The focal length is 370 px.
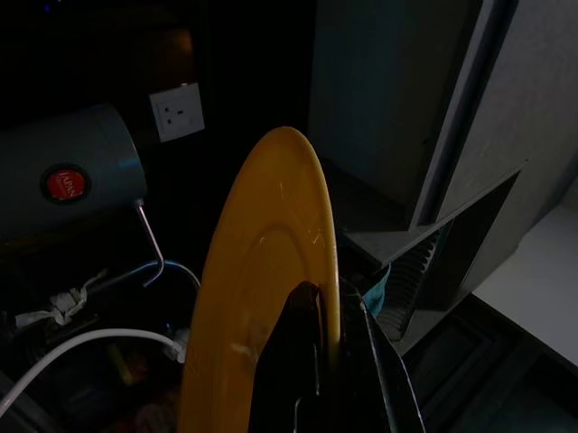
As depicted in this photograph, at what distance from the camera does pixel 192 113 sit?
1.915 ft

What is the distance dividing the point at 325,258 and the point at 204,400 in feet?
0.48

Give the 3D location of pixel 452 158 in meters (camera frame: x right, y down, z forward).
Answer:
(0.232, -0.086, 0.518)

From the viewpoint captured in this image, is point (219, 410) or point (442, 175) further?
point (442, 175)

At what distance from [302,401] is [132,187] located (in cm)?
41.8

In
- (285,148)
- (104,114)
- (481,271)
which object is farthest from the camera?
(481,271)

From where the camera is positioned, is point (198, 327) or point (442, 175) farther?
point (442, 175)

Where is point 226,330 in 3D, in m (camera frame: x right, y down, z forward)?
(-0.034, 0.061, 0.197)

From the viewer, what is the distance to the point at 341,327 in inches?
3.01

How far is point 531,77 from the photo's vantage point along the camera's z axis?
0.52 m

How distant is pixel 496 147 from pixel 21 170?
2.111 ft

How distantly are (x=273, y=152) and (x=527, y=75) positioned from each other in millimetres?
520

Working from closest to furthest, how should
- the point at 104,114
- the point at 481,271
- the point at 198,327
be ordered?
the point at 198,327
the point at 104,114
the point at 481,271

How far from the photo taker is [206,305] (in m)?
0.21

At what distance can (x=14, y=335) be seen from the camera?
1.675 ft

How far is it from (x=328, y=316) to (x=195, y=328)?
6.05 inches

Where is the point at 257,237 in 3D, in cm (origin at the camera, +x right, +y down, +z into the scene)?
(-1.6, 1.0, 18.6)

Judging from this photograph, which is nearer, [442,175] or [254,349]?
[254,349]

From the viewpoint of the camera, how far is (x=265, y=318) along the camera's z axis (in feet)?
0.57

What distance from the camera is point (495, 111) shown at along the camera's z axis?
50.4 cm

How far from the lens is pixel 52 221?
0.40 meters

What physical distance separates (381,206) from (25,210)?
19.47 inches

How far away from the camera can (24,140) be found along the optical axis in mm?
370
